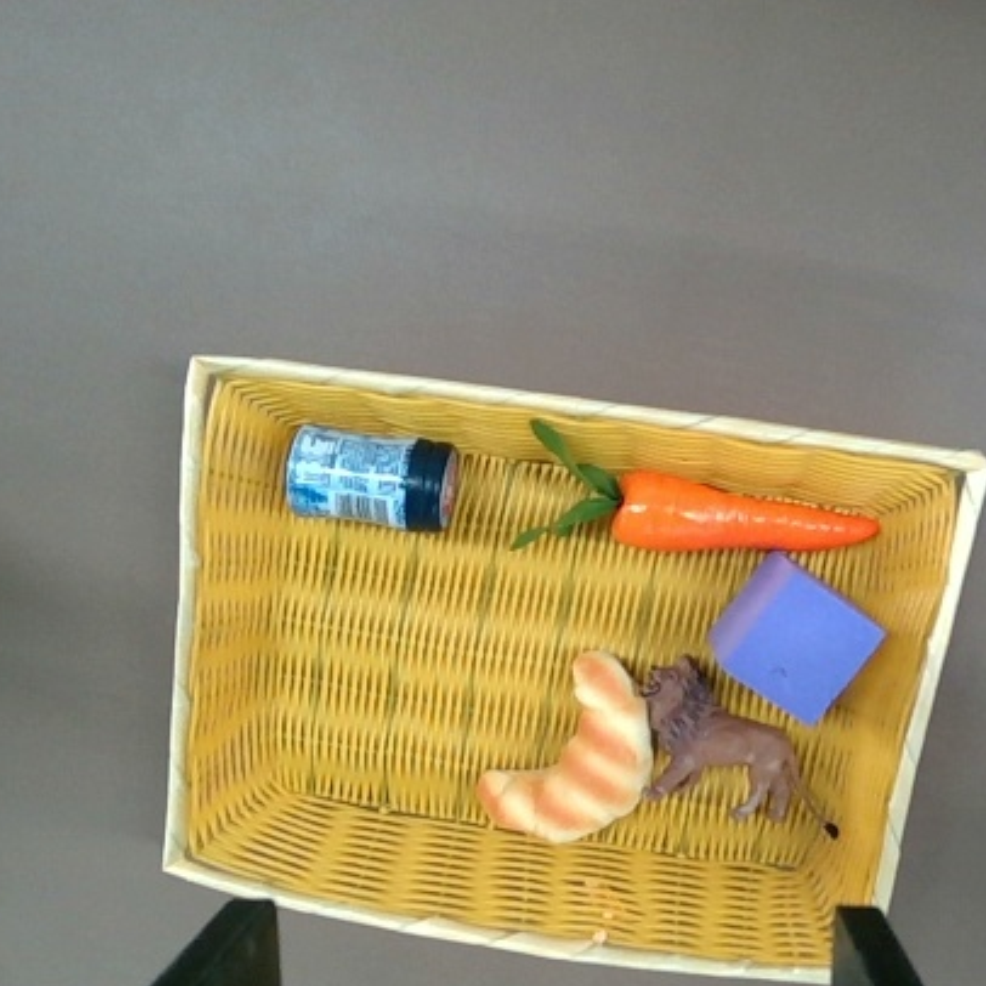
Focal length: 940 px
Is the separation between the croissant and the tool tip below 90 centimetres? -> yes
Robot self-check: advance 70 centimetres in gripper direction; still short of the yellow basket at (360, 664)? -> no
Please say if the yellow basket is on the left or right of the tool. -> left
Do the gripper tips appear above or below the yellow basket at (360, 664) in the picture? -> below
